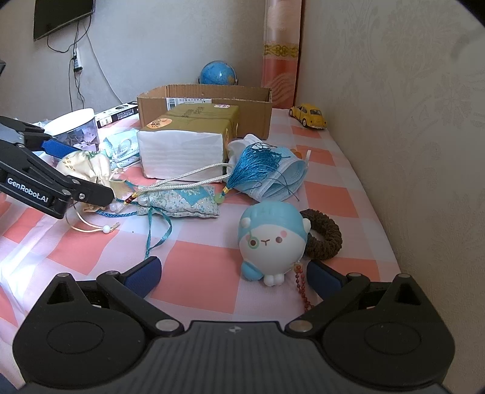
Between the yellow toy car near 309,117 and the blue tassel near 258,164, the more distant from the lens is the yellow toy car.
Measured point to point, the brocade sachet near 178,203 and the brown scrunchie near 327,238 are 0.125 m apart.
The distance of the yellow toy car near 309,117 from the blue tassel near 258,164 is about 0.293 m.
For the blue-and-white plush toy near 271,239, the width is 0.043 m.
